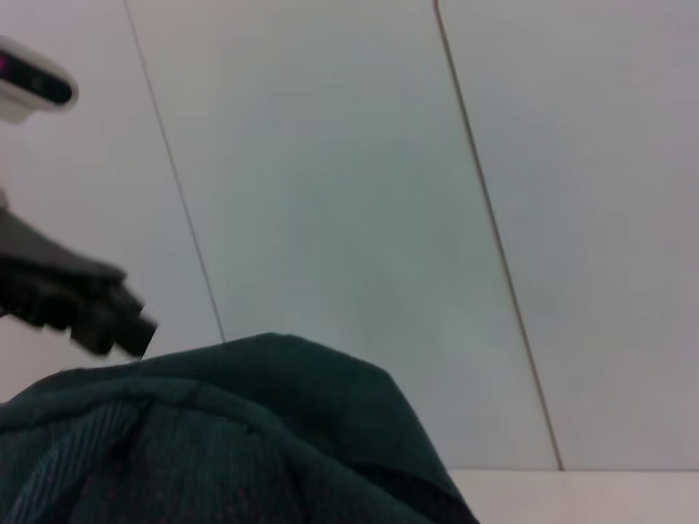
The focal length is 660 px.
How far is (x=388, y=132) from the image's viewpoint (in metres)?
0.543

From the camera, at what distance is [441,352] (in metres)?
0.558

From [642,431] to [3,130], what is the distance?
3.013ft

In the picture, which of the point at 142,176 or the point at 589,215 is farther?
the point at 142,176

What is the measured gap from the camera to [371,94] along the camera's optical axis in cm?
54.5

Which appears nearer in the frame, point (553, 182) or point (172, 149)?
point (553, 182)

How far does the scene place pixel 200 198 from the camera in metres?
0.711

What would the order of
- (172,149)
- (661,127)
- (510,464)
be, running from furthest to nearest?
(172,149), (510,464), (661,127)

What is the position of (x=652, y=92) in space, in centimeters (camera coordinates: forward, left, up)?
(42.3, -18.7, 10.9)

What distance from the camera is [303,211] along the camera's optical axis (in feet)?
2.027

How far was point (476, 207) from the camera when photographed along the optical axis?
50.9 cm

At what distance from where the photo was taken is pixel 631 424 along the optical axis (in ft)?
1.563

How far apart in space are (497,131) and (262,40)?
0.812ft

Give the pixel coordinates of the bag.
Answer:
(220, 438)

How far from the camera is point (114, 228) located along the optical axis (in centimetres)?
83.2

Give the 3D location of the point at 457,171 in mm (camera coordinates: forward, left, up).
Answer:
(513, -78, 72)

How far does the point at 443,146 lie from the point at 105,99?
1.530 ft

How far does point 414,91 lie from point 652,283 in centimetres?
22.6
